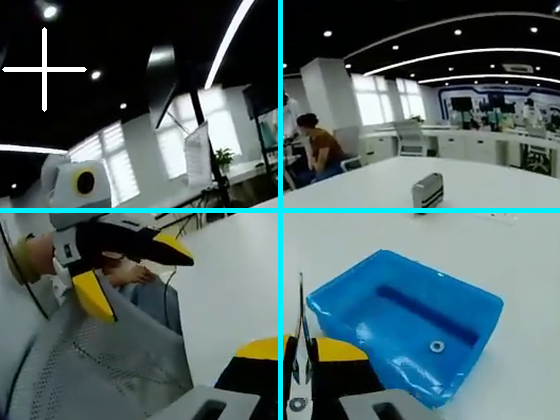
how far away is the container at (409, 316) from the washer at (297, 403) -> 14.9 cm
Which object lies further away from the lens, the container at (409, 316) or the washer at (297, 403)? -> The container is more distant.
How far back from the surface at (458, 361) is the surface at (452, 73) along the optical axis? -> 359.2 cm.
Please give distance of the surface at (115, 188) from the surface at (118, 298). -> roughly 434.6 cm
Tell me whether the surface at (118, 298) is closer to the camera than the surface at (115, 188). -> Yes
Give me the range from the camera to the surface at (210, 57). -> Somewhere near 281.1 cm.
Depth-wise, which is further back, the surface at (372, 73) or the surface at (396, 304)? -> I'd go with the surface at (372, 73).
